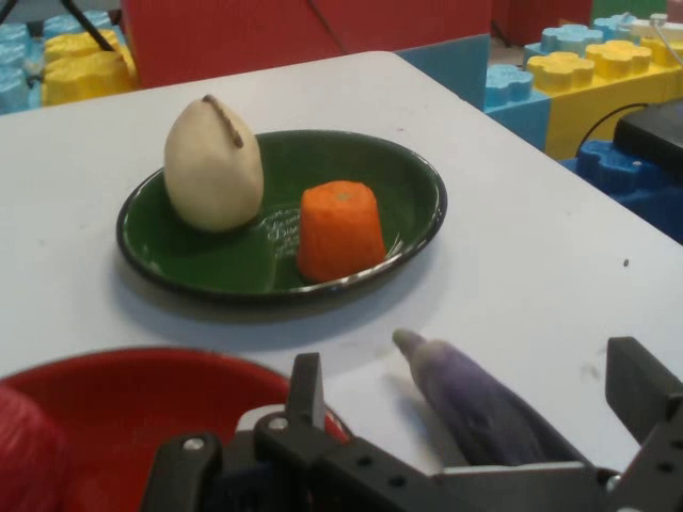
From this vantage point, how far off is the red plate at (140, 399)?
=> 31.5 centimetres
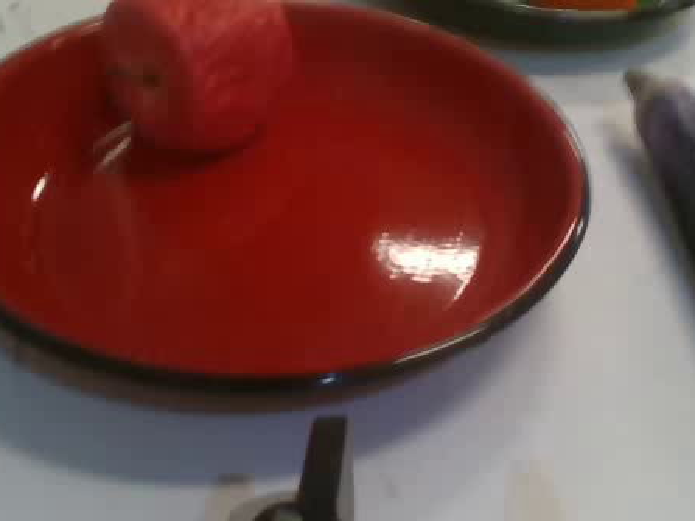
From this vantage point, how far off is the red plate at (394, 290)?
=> 35.2 centimetres
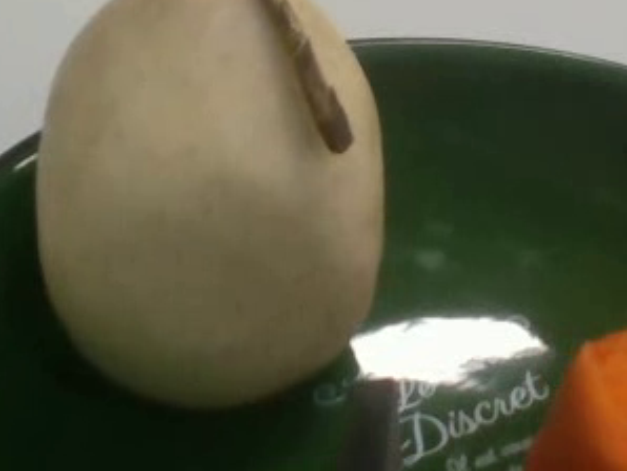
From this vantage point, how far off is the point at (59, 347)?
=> 26.9 centimetres
